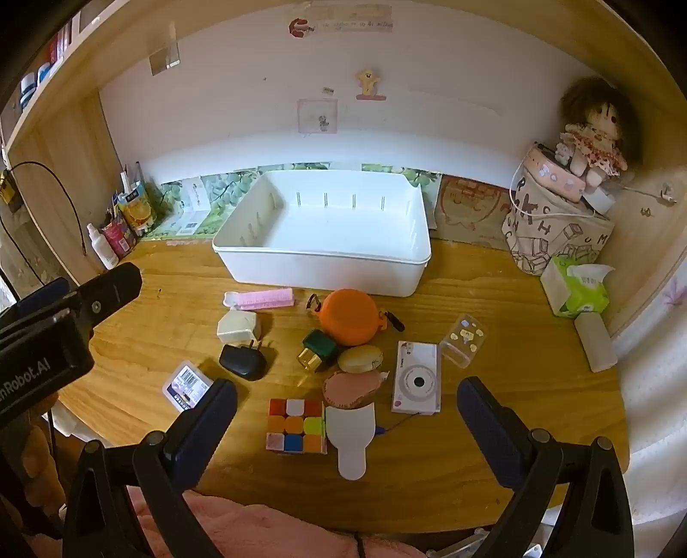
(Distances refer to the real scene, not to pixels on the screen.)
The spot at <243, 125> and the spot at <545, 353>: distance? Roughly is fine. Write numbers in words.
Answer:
Sixty-five centimetres.
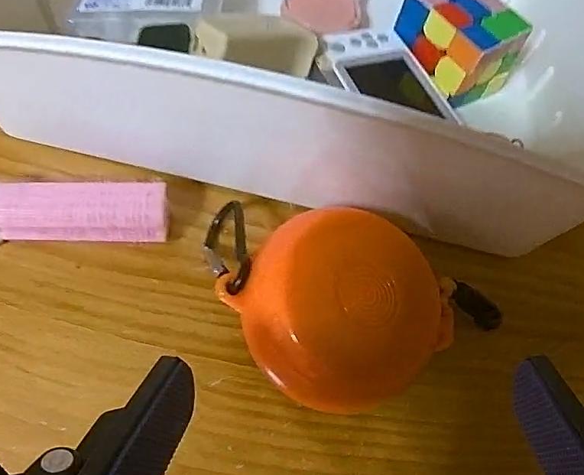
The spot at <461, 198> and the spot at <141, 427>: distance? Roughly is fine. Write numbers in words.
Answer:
Fourteen centimetres.
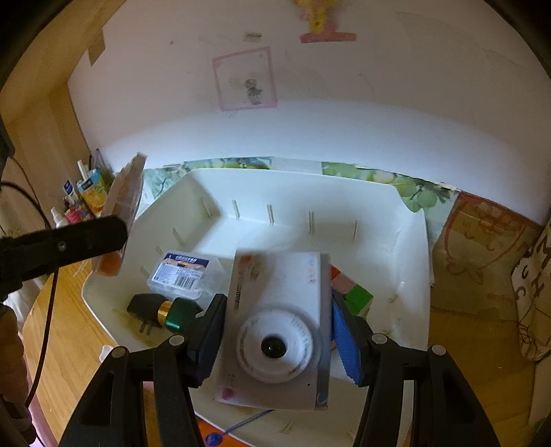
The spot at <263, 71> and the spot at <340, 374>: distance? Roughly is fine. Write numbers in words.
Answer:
Twenty-nine centimetres.
